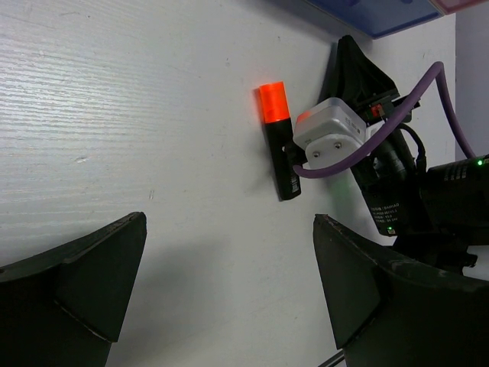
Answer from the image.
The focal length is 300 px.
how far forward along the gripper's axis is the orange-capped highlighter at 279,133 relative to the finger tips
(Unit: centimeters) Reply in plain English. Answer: Projected onto the approach axis, the distance from the fingertips to the orange-capped highlighter at 279,133 comes to 12.2 cm.
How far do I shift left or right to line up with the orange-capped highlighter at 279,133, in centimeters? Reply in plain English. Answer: The TCP must translate sideways to align with the orange-capped highlighter at 279,133, by 4.0 cm to the right.
